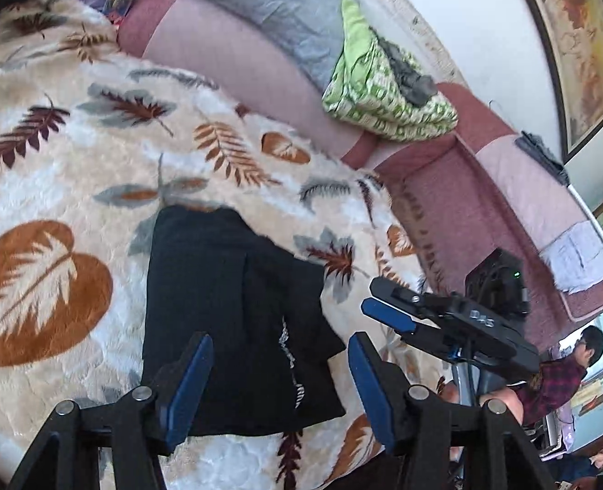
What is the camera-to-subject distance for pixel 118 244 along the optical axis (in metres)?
0.21

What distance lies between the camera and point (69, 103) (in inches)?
9.23

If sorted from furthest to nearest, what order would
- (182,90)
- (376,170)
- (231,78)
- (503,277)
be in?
(376,170) > (231,78) > (182,90) > (503,277)

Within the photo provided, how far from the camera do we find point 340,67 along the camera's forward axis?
58.7cm

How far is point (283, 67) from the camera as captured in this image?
23.09 inches

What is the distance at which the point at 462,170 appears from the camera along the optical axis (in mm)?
809

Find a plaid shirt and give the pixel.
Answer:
[557,376]

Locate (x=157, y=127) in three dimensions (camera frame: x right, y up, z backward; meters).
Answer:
(-0.198, 0.170, -0.335)

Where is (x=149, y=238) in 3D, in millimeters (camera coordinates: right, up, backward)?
(-143, 8, -238)

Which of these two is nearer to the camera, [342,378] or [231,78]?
[342,378]

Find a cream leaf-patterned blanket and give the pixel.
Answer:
[31, 176]

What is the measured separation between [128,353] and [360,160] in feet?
2.77

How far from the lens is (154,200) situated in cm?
26.8

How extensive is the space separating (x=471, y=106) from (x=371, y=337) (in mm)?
936

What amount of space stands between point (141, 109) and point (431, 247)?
809 mm

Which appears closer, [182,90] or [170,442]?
[170,442]

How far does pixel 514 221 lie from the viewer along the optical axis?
24.06 inches

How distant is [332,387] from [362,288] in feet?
0.69

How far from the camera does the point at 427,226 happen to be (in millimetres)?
826
